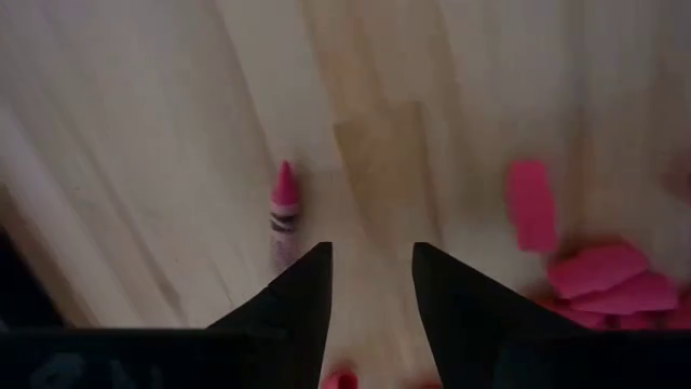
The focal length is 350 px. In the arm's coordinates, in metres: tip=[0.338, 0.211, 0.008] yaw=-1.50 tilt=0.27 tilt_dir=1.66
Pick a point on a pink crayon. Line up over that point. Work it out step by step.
Pink crayon: pixel (286, 193)
Spot straight below the gripper: (383, 249)
Offset right in the picture: about -0.032 m
Offset up in the picture: about 0.018 m
Picture right, in the arm's axes = (cos(yaw), sin(yaw)) = (cos(-1.50), sin(-1.50)) = (0.071, -0.997)
Picture up, in the arm's axes = (-sin(yaw), cos(yaw)) = (0.997, 0.071)
Move = offset right * picture right + offset up * picture up = -0.032 * (0.071, -0.997) + 0.018 * (0.997, 0.071) = (0.016, 0.033) m
Target = tip + move = (0.338, 0.211) + (0.016, 0.033) = (0.354, 0.244) m
Length of the move = sqrt(0.016^2 + 0.033^2) = 0.037 m
Lined up before moving (within 0.02 m)? 0.037 >= 0.02, so no
